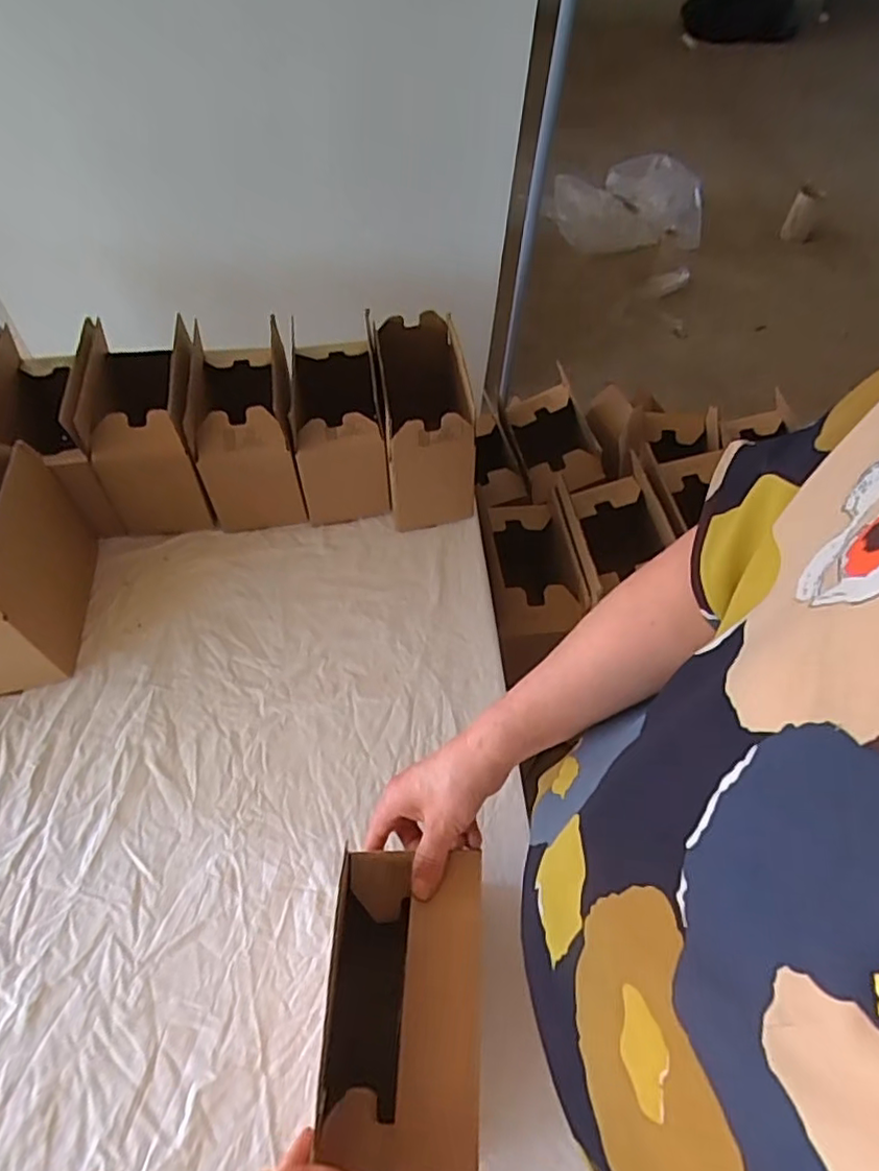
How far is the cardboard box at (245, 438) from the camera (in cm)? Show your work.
Edge pixels: (196, 323), (222, 530)
Real size: about 26.7 cm
Size in pixels = sqrt((222 - 196)^2 + (530 - 323)^2) = 209 px
Focal length: about 630 px
Distance = focal length * real size / size in pixels = 630 * 26.7 / 209 = 80.5 cm
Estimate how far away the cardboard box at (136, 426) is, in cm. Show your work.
Edge pixels: (99, 321), (127, 534)
Real size: about 27.0 cm
Size in pixels = sqrt((127 - 99)^2 + (534 - 321)^2) = 215 px
Distance = focal length * real size / size in pixels = 630 * 27.0 / 215 = 79.1 cm
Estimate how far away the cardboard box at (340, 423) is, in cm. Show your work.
Edge pixels: (293, 320), (320, 526)
Real size: about 26.9 cm
Size in pixels = sqrt((320 - 293)^2 + (526 - 320)^2) = 208 px
Distance = focal length * real size / size in pixels = 630 * 26.9 / 208 = 81.5 cm
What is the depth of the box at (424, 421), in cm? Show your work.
Edge pixels: (423, 312), (445, 524)
Real size: about 27.7 cm
Size in pixels = sqrt((445 - 423)^2 + (524 - 312)^2) = 213 px
Distance = focal length * real size / size in pixels = 630 * 27.7 / 213 = 81.9 cm
